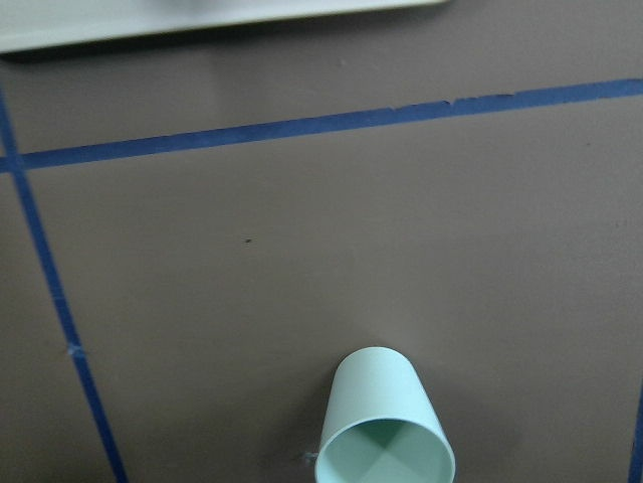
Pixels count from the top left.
What's the z-distance of point 140,180 from the camera? (Unit: mm)
Answer: 290
Point 480,86 or point 54,279, which one's closer?
Answer: point 480,86
Length of the straight line joining point 102,15 and point 409,16? (Unit: mm)
Answer: 168
What's farther from the viewpoint: point 102,15 or point 287,370?
Answer: point 287,370
Quick one: depth of point 486,17? (Unit: mm)
Answer: 255
